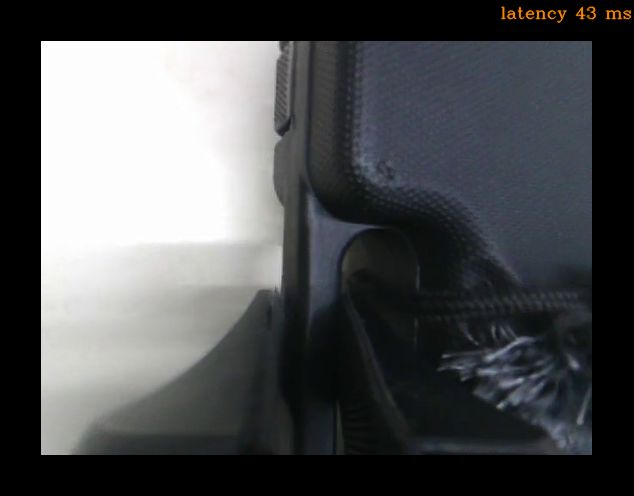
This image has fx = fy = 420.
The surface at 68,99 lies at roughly 17.0 cm from the camera.
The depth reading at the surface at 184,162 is 18.1 cm.
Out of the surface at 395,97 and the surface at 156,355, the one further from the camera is the surface at 156,355.
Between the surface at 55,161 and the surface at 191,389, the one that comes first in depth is the surface at 191,389.
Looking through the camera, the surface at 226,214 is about 18.4 cm away.
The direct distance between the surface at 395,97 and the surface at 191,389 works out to 7.4 cm.
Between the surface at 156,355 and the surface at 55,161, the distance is 8.6 cm.
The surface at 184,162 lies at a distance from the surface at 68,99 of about 5.0 cm.
